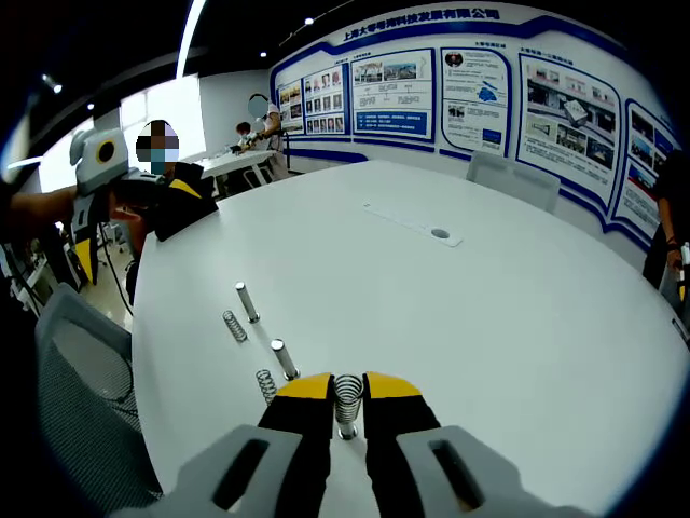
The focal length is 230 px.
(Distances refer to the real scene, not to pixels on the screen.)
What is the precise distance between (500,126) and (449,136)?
0.55m

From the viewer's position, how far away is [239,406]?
17.8 centimetres

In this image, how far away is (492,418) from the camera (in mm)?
153

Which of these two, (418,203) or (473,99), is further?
(473,99)

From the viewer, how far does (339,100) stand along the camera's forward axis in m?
2.48

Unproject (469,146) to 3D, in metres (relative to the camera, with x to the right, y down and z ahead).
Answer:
(1.104, -1.109, 1.657)

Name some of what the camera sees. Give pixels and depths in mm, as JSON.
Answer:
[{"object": "small spring", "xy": [346, 397], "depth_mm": 105}]

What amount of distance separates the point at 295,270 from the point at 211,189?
487 mm

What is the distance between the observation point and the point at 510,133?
1.29 meters

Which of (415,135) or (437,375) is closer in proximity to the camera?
(437,375)

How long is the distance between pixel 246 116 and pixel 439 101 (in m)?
3.74

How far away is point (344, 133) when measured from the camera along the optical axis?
273.4 cm

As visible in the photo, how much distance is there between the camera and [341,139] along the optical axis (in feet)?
9.27

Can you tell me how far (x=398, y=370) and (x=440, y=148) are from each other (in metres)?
2.28

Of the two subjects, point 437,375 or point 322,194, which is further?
point 322,194

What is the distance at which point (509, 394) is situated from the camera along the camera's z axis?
16.9 centimetres

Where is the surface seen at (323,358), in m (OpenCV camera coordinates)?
(-0.027, 0.098, 0.230)

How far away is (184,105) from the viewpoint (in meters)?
2.55
